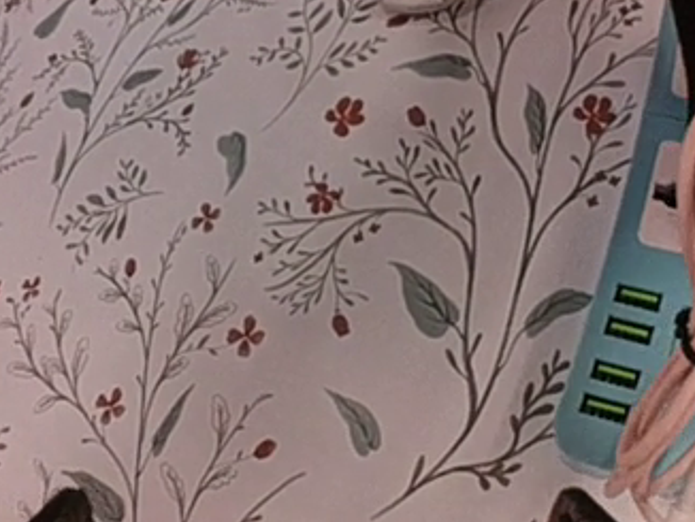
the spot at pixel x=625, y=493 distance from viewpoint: 0.196 meters
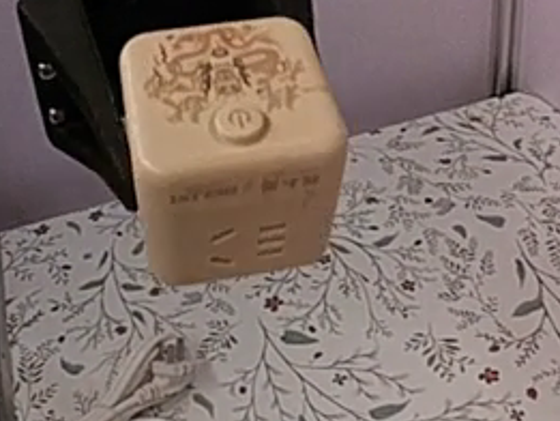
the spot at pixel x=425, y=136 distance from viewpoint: 0.880 meters
